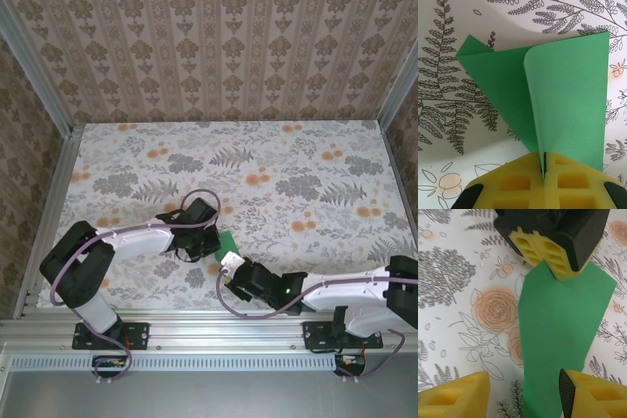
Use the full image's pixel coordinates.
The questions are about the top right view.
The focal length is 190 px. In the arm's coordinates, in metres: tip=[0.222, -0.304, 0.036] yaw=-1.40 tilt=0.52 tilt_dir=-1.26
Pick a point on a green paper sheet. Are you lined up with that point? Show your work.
Green paper sheet: pixel (570, 95)
Where the gripper would land: (525, 139)
Error right in the image ≈ 0.029 m
Error up in the image ≈ 0.021 m
Image right, in the arm's axes = (cos(yaw), sin(yaw)) = (cos(-1.40), sin(-1.40)) = (0.170, -0.985)
Image up, in the arm's axes = (-sin(yaw), cos(yaw)) = (0.985, 0.170)
Move = error right × image right + error up × image up = 0.029 × (0.170, -0.985) + 0.021 × (0.985, 0.170) = (0.026, -0.025) m
New position = tip + move = (0.222, -0.304) + (0.026, -0.025) = (0.248, -0.329) m
Length of the move = √(0.026² + (-0.025)²) = 0.036 m
Lined up (within 0.02 m)? 0.036 ≥ 0.02, so no
